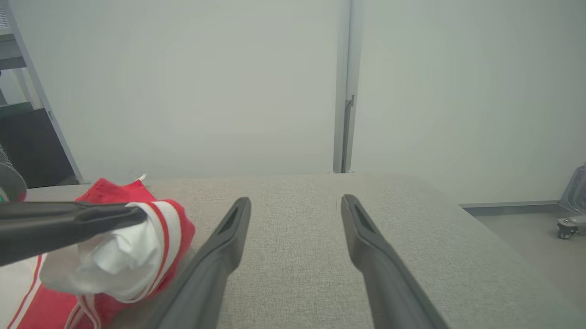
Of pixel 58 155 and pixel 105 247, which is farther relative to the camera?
pixel 58 155

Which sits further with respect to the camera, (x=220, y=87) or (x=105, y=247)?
(x=220, y=87)

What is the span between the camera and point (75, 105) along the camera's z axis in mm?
732

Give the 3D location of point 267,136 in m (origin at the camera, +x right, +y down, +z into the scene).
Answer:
(-0.089, -0.159, 0.785)

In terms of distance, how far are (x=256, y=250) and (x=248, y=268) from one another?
2.9 cm

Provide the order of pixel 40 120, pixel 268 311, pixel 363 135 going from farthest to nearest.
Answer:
pixel 40 120, pixel 363 135, pixel 268 311

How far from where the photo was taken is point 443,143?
80.4cm

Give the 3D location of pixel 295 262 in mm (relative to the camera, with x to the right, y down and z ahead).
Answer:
(3, 96, 270)

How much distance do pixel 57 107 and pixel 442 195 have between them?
1160 millimetres

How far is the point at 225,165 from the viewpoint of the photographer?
0.83 meters

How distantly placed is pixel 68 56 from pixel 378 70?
3.153ft

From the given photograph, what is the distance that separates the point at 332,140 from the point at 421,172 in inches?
14.61

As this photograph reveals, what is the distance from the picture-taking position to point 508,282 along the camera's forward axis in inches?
9.72

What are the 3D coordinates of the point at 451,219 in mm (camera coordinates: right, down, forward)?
(252, 58, 355)

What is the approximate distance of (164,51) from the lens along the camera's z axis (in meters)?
0.67

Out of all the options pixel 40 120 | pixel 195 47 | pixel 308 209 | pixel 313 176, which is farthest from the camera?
pixel 40 120

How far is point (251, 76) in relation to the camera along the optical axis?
70.1 cm

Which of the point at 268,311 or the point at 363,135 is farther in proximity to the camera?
the point at 363,135

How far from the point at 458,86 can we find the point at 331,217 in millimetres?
704

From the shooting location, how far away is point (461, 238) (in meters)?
0.31

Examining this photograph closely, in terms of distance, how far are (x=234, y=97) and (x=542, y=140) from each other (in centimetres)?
112.5

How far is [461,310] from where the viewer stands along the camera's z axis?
0.22 metres

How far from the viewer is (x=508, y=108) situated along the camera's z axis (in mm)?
749
